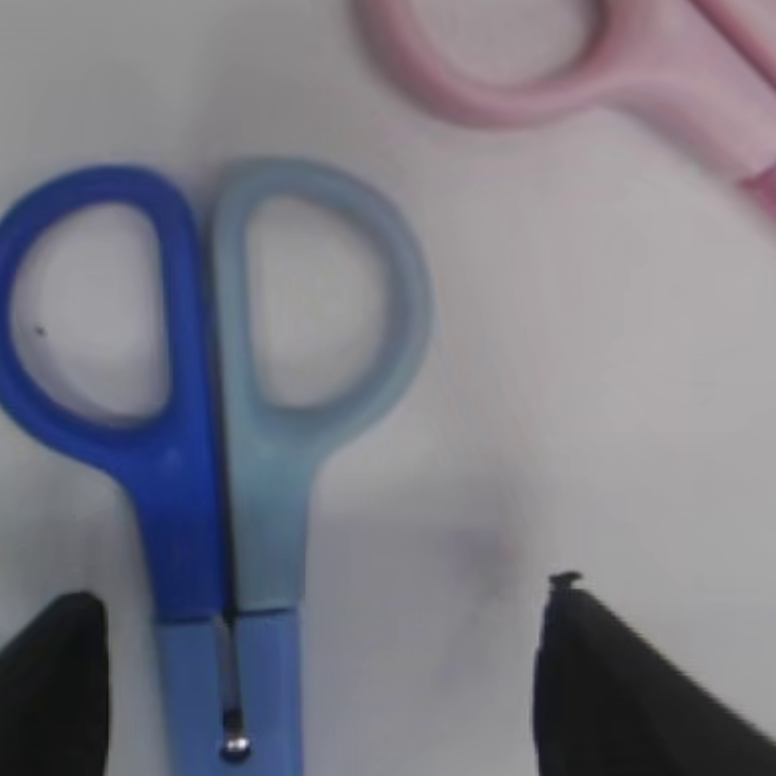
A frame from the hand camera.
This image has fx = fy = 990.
<question>The pink scissors near (708,55) is not as close as the blue scissors near (216,497) to which side edge of the photo, left or right?</question>
<answer>Left</answer>
<question>After a vertical flip of this frame, where would the pink scissors near (708,55) appear: right or left?</question>
<answer>Right</answer>
<question>Pushing it away from the image centre, which direction does the blue scissors near (216,497) go: right or left?</question>
<answer>Left</answer>
